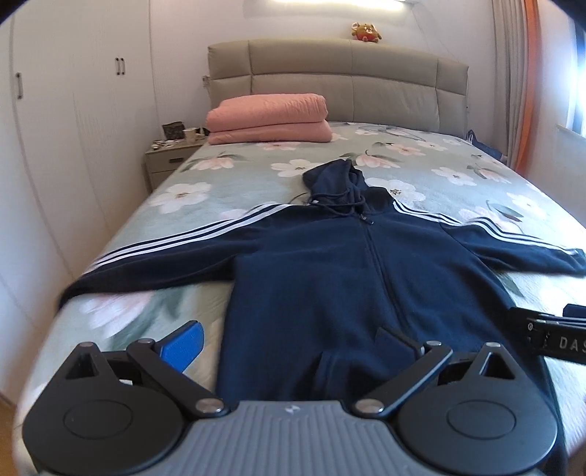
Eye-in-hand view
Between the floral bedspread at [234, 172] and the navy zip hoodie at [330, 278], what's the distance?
They're about 0.584 m apart.
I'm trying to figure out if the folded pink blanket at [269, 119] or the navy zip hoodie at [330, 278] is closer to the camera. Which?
The navy zip hoodie is closer to the camera.
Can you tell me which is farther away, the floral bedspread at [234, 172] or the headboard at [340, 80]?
I'd go with the headboard.
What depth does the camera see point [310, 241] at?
0.504 m from the camera.
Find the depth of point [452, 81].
Maybe 1.431 m.
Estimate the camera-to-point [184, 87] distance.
The depth is 1.633 m.
